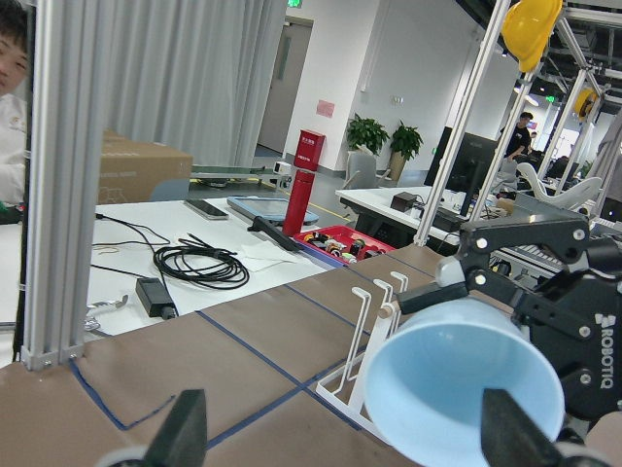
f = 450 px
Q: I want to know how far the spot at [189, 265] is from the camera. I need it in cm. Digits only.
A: 109.7
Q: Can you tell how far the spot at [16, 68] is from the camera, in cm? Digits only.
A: 128.1
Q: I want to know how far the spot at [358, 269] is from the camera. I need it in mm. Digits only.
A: 1167
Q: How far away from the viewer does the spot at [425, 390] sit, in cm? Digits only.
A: 22.9
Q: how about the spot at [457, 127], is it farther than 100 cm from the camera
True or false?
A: true
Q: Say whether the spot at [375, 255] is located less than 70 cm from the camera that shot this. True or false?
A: false
